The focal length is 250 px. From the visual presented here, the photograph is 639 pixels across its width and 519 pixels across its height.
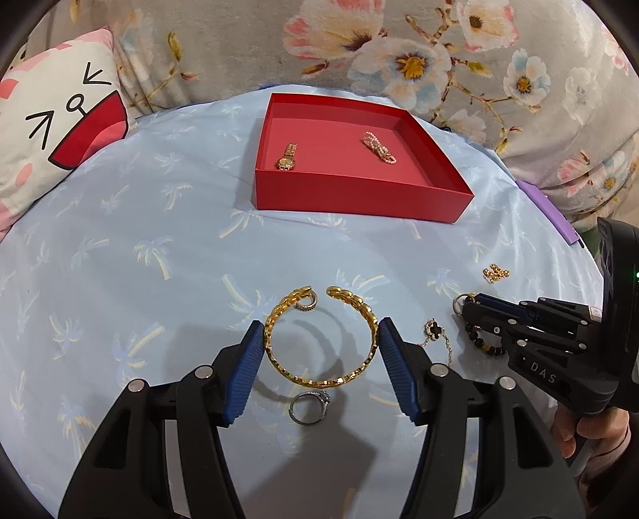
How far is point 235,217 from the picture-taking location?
0.222 metres

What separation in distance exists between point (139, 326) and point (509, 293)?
0.350m

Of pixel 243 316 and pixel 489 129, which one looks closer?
pixel 243 316

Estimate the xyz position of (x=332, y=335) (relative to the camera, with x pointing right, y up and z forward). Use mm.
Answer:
(9, -51, 159)

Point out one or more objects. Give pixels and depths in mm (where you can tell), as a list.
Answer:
- small hoop (309, 306)
- pearl bracelet (378, 149)
- open gold bangle (320, 343)
- gold watch (286, 158): 288 mm
- silver ring (310, 407)
- red box (360, 196): 232 mm

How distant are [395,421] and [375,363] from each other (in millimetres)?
42

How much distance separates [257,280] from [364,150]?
0.266 meters

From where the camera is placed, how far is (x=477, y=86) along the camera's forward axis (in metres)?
0.368

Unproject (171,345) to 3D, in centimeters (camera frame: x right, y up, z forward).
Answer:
(-9.6, -5.6, 13.1)

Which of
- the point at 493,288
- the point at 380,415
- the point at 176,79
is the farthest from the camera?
the point at 176,79

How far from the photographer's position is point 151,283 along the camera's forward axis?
6.19 inches

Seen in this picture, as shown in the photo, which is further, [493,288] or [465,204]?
[465,204]

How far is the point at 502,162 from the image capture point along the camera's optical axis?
1.565 feet

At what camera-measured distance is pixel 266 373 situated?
0.134 metres

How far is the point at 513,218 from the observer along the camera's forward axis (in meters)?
0.334

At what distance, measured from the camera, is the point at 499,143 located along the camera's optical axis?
0.481 m

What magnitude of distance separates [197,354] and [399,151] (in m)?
0.386

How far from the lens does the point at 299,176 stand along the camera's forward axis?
20.8 cm
